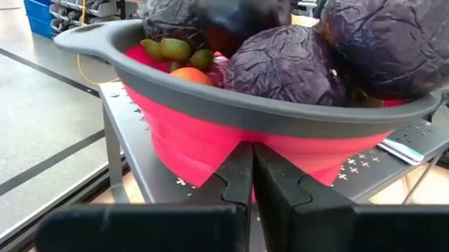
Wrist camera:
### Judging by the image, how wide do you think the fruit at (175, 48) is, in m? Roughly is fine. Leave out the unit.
0.02

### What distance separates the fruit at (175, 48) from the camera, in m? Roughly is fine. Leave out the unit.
0.17

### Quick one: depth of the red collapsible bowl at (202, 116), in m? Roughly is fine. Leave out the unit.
0.11

